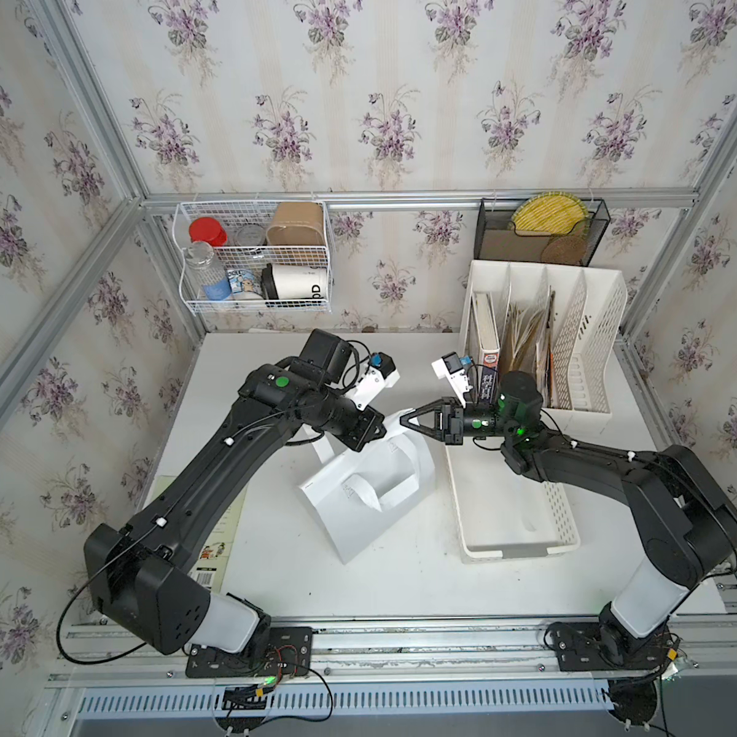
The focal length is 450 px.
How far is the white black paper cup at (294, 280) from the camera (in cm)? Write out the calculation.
Edge pixels: (260, 280), (327, 280)
Real size ≈ 13.7 cm
Size in the image = 327 − 260 = 67 px
Distance = focal length × real size / size in the image = 450 × 13.7 / 67 = 92.0 cm
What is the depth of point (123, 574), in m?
0.45
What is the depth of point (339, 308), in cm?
121.7
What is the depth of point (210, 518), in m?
0.51
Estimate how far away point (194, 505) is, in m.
0.44
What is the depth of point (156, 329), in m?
1.06
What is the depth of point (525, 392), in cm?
67.6
